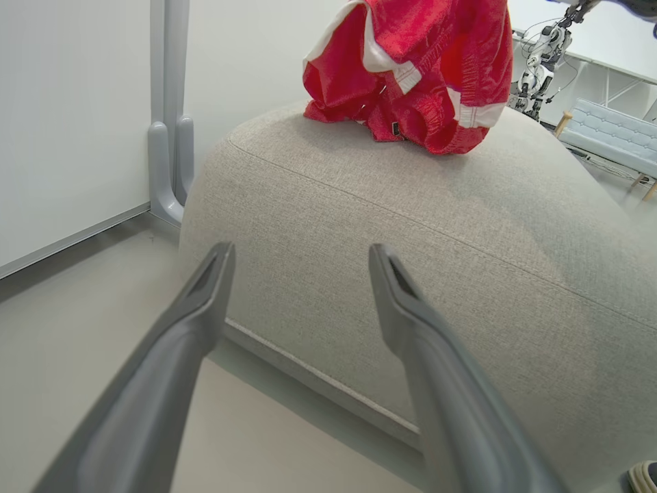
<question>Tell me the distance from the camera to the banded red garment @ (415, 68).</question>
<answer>31.9 centimeters</answer>
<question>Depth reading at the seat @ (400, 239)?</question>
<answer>30.9 centimeters</answer>
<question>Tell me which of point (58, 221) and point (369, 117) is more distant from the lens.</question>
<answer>Point (58, 221)</answer>
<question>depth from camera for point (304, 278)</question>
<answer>33.8 centimeters</answer>
